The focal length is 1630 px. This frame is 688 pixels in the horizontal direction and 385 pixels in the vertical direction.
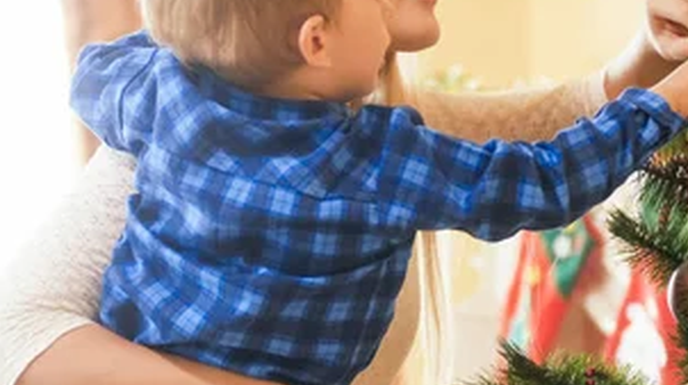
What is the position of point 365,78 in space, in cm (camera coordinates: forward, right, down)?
(130, 2, -9)

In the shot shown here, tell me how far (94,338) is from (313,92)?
289 millimetres

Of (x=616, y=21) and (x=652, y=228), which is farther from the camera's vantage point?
(x=616, y=21)

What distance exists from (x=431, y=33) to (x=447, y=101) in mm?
287

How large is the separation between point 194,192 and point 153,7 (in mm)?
151

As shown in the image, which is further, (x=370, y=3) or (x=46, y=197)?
(x=46, y=197)

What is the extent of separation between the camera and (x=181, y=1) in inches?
49.4

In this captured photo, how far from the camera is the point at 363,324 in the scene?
1.33m

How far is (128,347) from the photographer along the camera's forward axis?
1.36 metres

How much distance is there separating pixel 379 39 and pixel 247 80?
11 centimetres

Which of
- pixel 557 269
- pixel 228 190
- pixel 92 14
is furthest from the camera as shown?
pixel 92 14

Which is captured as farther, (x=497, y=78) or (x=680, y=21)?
(x=497, y=78)

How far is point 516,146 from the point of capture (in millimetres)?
1246

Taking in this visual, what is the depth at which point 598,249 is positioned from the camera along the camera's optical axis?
275 centimetres

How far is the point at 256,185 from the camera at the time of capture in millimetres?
1255

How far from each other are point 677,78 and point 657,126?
38 mm

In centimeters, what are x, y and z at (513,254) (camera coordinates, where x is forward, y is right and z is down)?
(303, 31, 11)

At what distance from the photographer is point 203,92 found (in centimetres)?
129

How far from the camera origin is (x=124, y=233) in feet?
4.74

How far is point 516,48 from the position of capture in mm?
4103

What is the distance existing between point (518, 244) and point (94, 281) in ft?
5.23

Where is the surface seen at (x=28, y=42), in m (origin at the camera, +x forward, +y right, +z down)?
(3.70, -0.72, -0.34)

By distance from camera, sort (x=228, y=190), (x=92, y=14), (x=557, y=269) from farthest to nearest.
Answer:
(x=92, y=14)
(x=557, y=269)
(x=228, y=190)
